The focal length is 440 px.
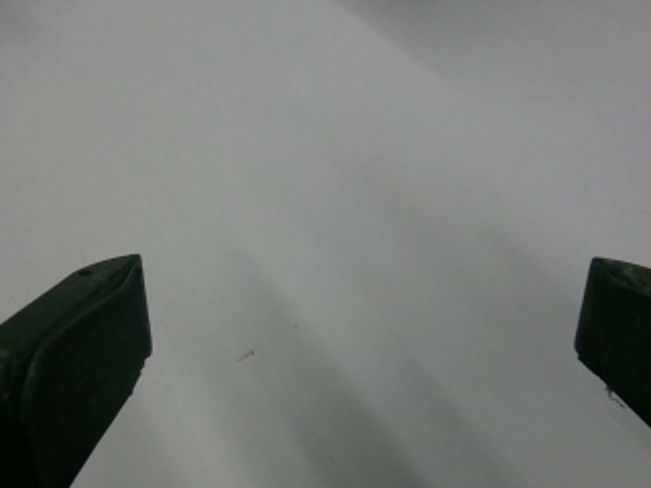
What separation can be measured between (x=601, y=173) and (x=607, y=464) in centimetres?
10.4

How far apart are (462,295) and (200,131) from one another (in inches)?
5.22

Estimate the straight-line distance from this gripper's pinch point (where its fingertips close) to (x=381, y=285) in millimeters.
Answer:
48

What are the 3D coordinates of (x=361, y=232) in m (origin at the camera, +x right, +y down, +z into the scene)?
(0.014, -0.004, 0.169)

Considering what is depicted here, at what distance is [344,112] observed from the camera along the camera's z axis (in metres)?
0.196

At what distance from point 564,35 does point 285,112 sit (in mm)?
135

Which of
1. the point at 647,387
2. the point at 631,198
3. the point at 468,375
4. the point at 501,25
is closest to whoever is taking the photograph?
the point at 647,387

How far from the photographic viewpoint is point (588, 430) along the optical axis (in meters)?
0.133

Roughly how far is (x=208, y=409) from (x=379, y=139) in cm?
12.4

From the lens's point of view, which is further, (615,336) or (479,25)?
(479,25)

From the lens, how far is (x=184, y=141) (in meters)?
0.197

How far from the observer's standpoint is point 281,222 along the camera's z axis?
0.174 meters

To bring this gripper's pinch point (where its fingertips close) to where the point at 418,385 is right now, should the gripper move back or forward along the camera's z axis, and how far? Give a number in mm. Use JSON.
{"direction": "forward", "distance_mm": 30}

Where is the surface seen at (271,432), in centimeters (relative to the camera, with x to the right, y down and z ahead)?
(-1.7, 6.0, 14.0)

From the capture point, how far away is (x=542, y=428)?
0.440 feet

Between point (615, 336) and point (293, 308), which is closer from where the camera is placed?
point (615, 336)

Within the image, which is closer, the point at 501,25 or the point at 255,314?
the point at 255,314

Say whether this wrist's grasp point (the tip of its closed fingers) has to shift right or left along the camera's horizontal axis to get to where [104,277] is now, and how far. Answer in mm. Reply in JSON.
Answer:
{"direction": "left", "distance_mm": 47}

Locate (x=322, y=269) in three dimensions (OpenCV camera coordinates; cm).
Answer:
(-0.1, 0.9, 16.4)

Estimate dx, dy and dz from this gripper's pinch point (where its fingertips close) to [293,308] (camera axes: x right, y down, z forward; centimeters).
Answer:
(-2.0, 1.6, 4.6)

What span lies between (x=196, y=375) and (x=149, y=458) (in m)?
0.028

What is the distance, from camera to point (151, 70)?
0.721 ft

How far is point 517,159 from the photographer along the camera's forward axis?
0.177m

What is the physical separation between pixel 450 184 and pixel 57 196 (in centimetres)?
16.5

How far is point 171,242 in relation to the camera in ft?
0.572

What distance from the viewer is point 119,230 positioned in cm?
17.9

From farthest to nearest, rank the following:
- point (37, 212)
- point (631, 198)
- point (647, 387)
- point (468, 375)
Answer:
point (37, 212) → point (631, 198) → point (468, 375) → point (647, 387)
